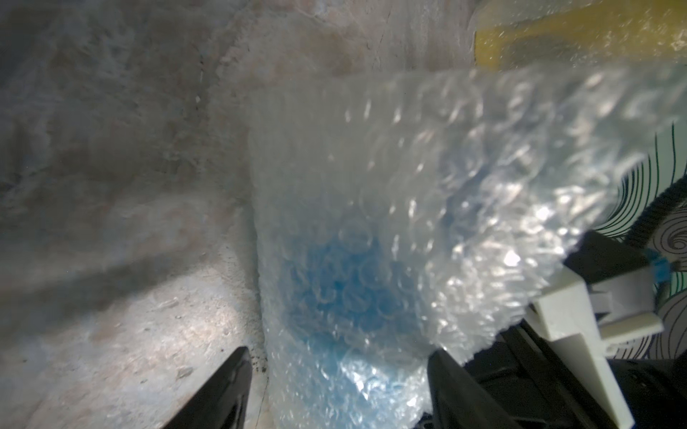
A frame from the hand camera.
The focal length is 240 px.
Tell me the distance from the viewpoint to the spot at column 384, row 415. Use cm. 10.6
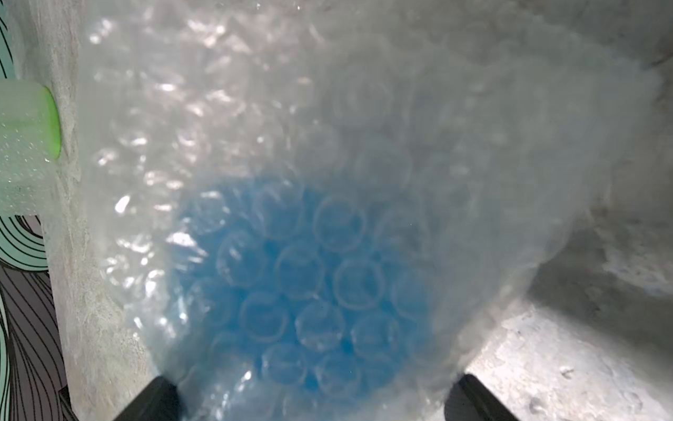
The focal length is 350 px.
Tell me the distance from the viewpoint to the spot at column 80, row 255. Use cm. 36.9
